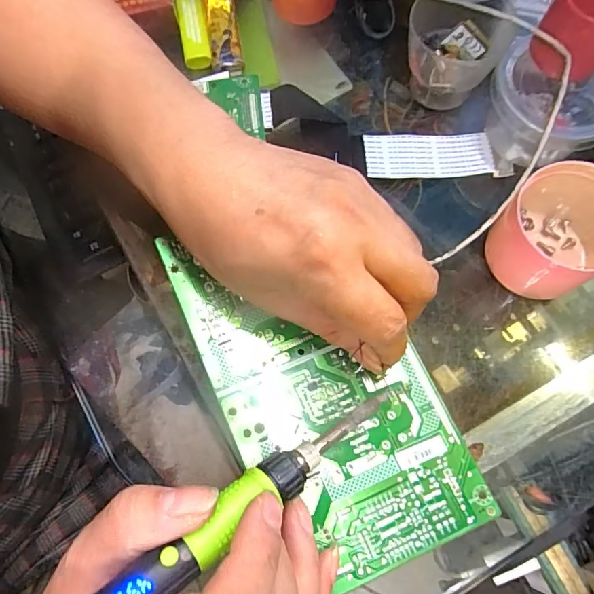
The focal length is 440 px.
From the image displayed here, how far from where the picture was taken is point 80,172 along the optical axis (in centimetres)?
44.3

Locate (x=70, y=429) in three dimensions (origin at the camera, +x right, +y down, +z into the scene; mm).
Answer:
(-212, 125, 394)

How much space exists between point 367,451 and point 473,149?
8.59 inches

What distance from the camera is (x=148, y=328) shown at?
401mm

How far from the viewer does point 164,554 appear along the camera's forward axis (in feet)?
0.48

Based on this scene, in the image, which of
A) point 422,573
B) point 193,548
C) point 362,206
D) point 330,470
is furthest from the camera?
point 422,573

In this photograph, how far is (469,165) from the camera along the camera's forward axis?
31.1cm

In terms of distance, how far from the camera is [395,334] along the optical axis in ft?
0.64

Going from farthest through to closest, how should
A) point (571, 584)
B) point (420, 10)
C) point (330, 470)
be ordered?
point (571, 584), point (420, 10), point (330, 470)

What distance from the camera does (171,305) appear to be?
0.930 ft

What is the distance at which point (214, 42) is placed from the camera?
13.42 inches

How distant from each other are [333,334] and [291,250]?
0.183 ft

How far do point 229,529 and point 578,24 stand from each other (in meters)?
0.31

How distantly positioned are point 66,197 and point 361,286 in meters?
0.37

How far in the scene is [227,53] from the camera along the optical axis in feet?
1.11

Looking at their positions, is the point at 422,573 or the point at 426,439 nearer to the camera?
the point at 426,439

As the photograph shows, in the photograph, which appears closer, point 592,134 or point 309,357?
point 309,357

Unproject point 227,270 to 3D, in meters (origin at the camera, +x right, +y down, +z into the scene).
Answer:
(-0.033, -0.012, 0.207)

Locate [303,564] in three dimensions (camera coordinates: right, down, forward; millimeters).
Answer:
(3, 113, 173)

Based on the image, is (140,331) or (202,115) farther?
(140,331)

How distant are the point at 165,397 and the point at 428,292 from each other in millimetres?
265

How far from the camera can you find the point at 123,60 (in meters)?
0.23

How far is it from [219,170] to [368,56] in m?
0.31
